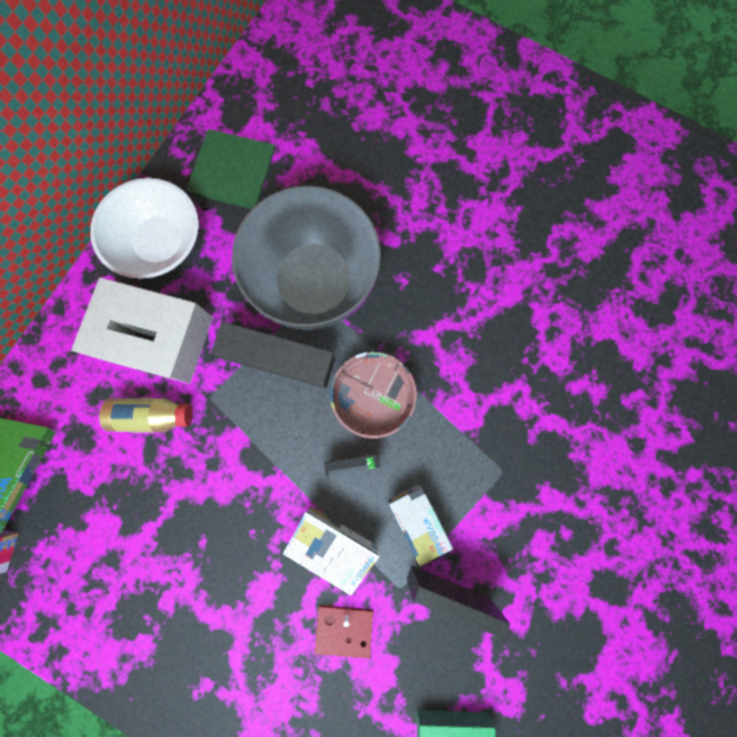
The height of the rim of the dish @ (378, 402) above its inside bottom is 3.0 cm.
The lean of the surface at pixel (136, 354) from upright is 90 deg.
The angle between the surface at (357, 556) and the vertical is 52 deg.
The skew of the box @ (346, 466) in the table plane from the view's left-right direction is 9 deg.
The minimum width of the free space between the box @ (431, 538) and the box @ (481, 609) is 1.1 cm.
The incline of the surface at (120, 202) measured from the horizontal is 52 deg.
